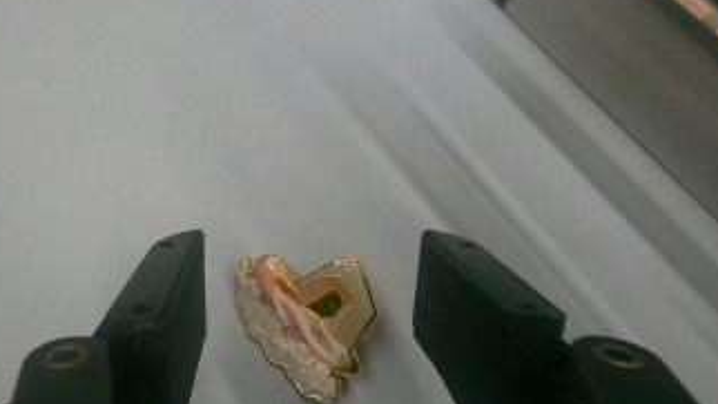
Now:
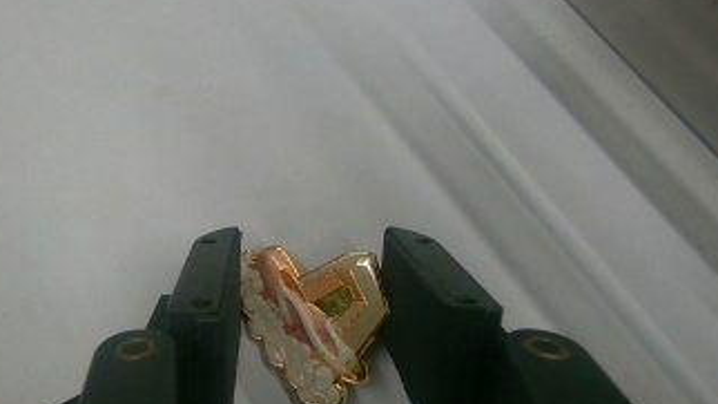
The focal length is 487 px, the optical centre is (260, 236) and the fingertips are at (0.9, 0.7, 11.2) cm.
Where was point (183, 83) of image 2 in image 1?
[193, 110]
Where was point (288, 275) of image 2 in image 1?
[283, 282]
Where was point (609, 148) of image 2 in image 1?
[581, 165]
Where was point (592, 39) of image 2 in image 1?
[555, 69]
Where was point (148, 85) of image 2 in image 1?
[161, 112]
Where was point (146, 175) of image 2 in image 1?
[157, 191]
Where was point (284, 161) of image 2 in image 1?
[281, 179]
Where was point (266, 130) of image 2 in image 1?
[265, 151]
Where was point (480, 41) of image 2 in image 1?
[460, 70]
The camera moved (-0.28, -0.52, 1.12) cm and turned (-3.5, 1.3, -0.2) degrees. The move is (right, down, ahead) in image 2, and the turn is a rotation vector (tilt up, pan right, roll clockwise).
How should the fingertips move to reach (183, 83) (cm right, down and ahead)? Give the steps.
In image 1: (193, 110)
Lens distortion: small
Corrected for the turn = (193, 110) rotated by (3.5, -1.3, 0.2) degrees = (181, 77)
Parallax in y = 77 - 83 = -6 px, too small to triangulate
Estimated depth ≈ 12.5 cm
Right of the camera = (x - centre x) × depth / focal length = (183 - 260) × 12.5 / 487 = -2.0 cm
Down from the camera = (y - centre y) × depth / focal length = (83 - 236) × 12.5 / 487 = -3.9 cm
Offset = (right, down, depth) - fingertips = (-2.0, -3.9, 12.5) - (0.9, 0.7, 11.2) = (-2.9, -4.6, 1.3) cm
Would the fingertips close on that exact spot? no
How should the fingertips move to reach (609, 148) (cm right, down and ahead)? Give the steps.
In image 1: (581, 165)
Lens distortion: small
Corrected for the turn = (581, 165) rotated by (3.5, -1.3, 0.2) degrees = (569, 137)
Parallax in x = 569 - 609 = -40 px
Pixels from centre = 569 - 260 = 309 px
Depth = (focal length × move right - pixels from centre × move ahead) / parallax = (487 × (-0.28) - 309 × 1.12) / (-40) = (-136.36 - 346.08) / (-40) = -482.44 / (-40) = 12.1 cm
Right of the camera = (x - centre x) × depth / focal length = (609 - 260) × 12.1 / 487 = 8.7 cm
Down from the camera = (y - centre y) × depth / focal length = (148 - 236) × 12.1 / 487 = -2.2 cm
Offset = (right, down, depth) - fingertips = (8.7, -2.2, 12.1) - (0.9, 0.7, 11.2) = (7.8, -2.9, 0.9) cm
Would the fingertips close on that exact spot? no
